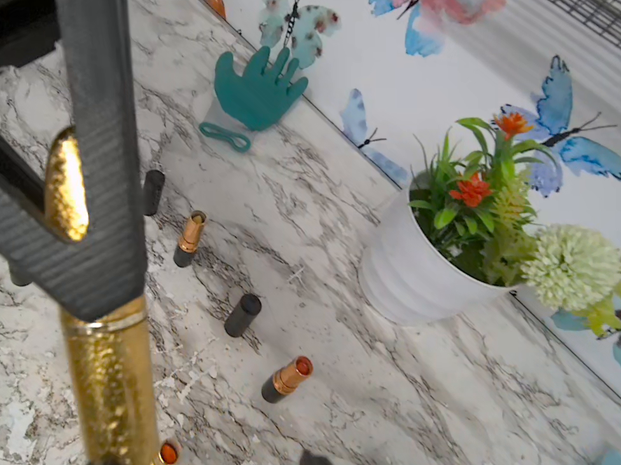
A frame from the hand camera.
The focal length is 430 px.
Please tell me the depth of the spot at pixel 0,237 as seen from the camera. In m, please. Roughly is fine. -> Around 0.06 m.
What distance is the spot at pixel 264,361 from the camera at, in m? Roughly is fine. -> Around 0.39 m.
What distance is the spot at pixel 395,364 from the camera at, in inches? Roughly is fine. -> Around 18 in.
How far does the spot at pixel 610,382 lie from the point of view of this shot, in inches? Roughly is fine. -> Around 25 in.
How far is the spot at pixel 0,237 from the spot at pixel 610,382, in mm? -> Around 717 mm.
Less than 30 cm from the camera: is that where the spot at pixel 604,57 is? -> Nope.
